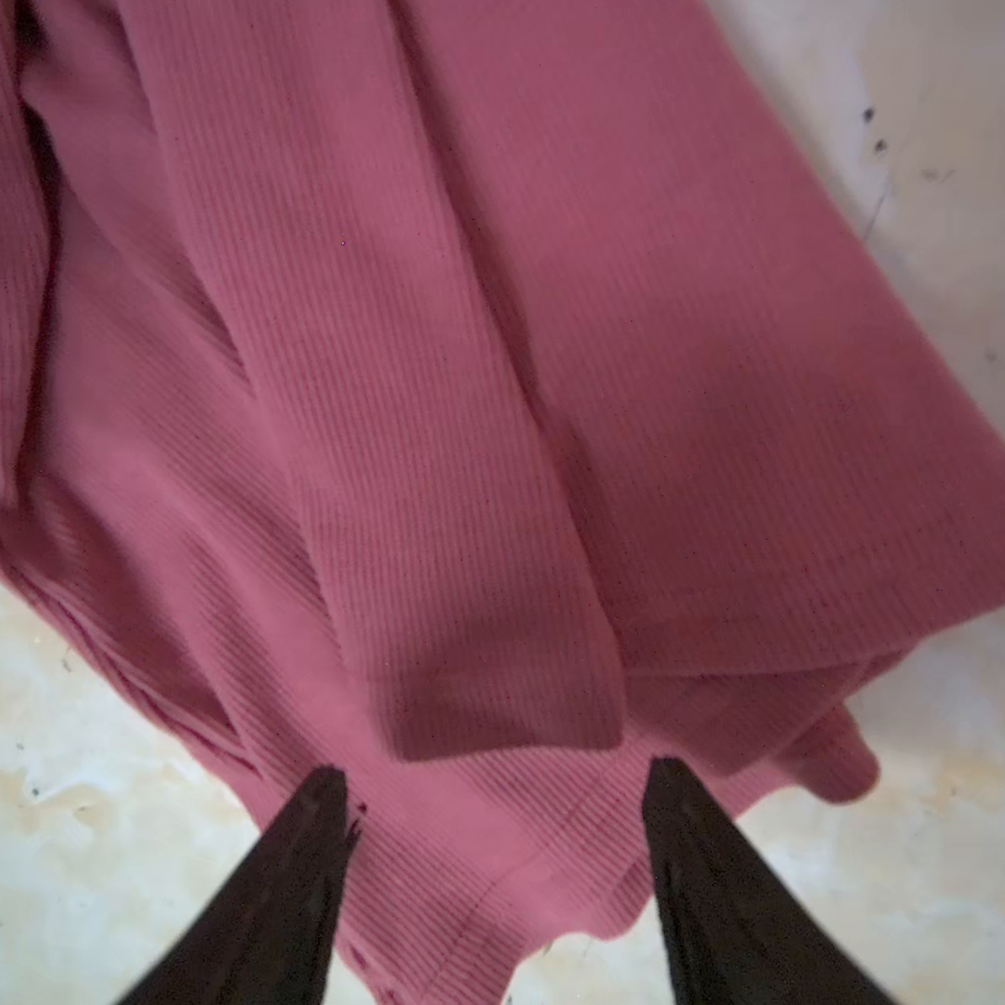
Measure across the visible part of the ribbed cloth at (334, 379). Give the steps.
Physical size ≈ 16.5 cm
Edges: (24, 598), (750, 88)
Apparent size = √((750 - 24)² + (598 - 88)²) = 887 px
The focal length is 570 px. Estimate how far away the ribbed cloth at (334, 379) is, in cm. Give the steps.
Depth = focal length × physical size / apparent size = 570 × 16.5 / 887 = 10.6 cm
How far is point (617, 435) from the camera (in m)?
0.098
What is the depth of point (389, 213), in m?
0.094
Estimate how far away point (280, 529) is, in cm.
11.7
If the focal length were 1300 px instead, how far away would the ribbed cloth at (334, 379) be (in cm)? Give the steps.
Depth = focal length × physical size / apparent size = 1300 × 16.5 / 887 = 24.2 cm
